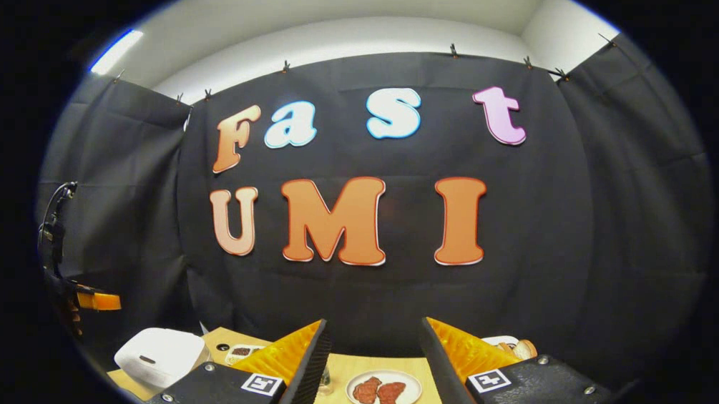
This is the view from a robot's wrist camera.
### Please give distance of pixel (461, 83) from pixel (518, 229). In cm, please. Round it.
62 centimetres

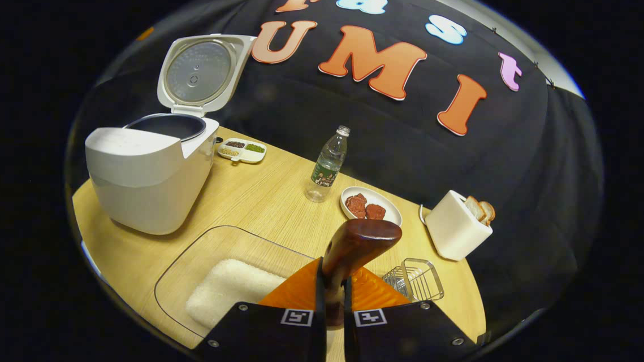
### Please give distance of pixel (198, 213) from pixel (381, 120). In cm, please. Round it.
68 centimetres

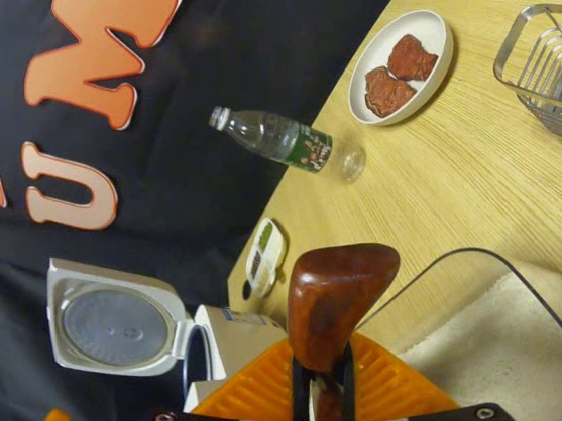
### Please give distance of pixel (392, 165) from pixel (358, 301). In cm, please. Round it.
35 centimetres

